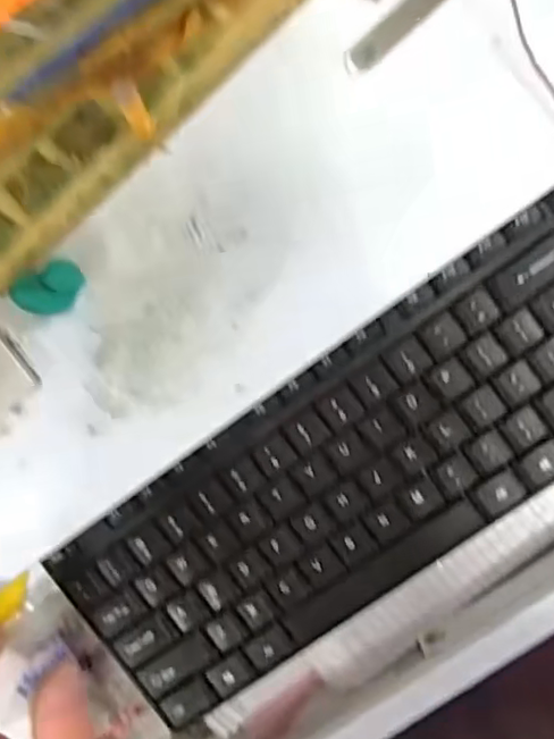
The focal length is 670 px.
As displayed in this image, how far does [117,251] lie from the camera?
254mm

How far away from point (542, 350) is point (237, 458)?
5.73 inches

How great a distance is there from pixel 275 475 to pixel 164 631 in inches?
3.75

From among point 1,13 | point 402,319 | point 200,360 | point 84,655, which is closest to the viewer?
point 1,13

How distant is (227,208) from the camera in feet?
0.841

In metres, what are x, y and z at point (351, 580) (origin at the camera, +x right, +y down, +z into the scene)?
(0.032, 0.101, 0.330)

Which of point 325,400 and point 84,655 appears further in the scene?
point 84,655

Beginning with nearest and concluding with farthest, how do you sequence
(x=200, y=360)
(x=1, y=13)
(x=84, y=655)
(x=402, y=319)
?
(x=1, y=13)
(x=200, y=360)
(x=402, y=319)
(x=84, y=655)

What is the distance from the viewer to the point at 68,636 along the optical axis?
0.347 m

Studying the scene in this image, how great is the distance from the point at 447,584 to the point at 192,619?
0.129 m

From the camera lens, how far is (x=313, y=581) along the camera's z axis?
326 mm

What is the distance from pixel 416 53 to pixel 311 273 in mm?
89

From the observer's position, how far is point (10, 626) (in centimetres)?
34.0

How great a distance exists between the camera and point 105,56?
0.192m

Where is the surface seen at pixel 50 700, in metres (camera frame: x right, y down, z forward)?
(-0.087, 0.125, 0.245)

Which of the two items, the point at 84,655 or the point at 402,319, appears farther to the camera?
the point at 84,655

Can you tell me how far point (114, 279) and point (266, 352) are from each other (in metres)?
0.066

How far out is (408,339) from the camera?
315 mm

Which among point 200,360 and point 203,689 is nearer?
point 200,360

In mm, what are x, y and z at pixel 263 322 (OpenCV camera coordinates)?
(-7, -18, 263)

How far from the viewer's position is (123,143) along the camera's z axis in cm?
23.5

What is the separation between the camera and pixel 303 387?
1.031 feet

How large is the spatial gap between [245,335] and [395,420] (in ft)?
0.309
